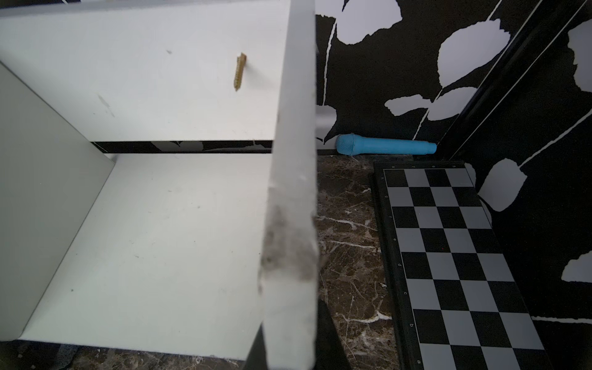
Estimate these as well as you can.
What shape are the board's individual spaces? The individual spaces on the board are squares.
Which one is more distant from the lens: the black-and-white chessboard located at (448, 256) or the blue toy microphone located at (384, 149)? The blue toy microphone
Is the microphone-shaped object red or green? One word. Blue
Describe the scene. A white box-like shelf unit stands on a dark, marble-patterned surface, with a checkered board to its right. A blue microphone-shaped object lies behind the board. The black wall covering behind them has a pale leaf pattern.
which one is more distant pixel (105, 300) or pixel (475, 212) Pixel (475, 212)
